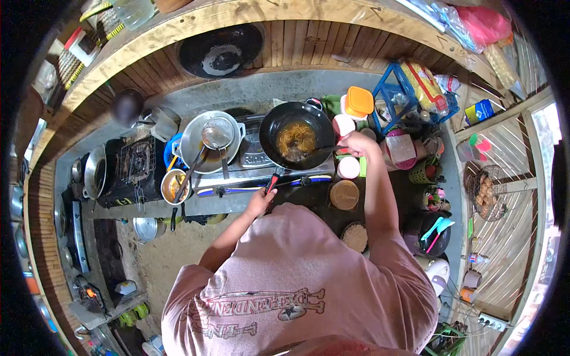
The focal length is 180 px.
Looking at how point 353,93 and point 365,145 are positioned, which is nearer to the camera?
point 365,145

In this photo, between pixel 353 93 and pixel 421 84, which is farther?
pixel 353 93

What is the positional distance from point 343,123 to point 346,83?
9.26 inches

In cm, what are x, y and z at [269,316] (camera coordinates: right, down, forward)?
(-2.4, 17.3, 19.3)

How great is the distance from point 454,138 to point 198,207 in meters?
1.53

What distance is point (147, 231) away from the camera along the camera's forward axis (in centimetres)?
132.5

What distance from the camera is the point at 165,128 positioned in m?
0.82

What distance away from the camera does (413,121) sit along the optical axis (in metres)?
0.90

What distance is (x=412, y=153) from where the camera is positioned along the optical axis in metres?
0.78

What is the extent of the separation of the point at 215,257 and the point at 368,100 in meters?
1.00

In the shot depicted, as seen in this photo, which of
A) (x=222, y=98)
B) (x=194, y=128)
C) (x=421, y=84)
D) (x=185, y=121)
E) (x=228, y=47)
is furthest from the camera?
(x=185, y=121)

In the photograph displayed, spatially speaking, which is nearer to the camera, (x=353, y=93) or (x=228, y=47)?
(x=228, y=47)

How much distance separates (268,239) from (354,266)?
0.613 ft

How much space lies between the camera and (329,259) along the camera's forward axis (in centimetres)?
30.0

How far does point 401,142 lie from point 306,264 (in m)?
0.81

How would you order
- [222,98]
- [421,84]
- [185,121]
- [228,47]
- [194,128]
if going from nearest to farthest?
[228,47] → [421,84] → [194,128] → [222,98] → [185,121]

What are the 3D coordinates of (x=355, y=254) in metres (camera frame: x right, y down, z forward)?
(0.132, 0.135, 0.320)

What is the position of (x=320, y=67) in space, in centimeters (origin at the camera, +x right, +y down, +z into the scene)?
(15.2, -55.4, 71.8)

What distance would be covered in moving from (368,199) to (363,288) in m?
0.30

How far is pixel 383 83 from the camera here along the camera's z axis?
0.79 meters

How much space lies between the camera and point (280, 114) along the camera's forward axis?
737 millimetres

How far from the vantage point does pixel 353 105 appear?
85.4cm

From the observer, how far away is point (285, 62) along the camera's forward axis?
68.5 cm
